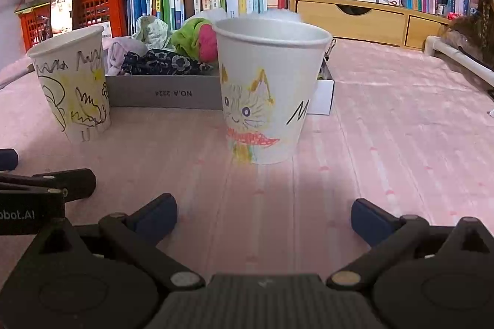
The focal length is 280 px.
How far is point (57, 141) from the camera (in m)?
0.21
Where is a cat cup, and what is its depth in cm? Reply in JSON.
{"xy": [267, 93], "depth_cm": 16.3}
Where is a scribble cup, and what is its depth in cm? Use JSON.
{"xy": [70, 82], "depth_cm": 17.7}
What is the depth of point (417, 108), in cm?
27.3
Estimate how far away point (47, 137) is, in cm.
21.0
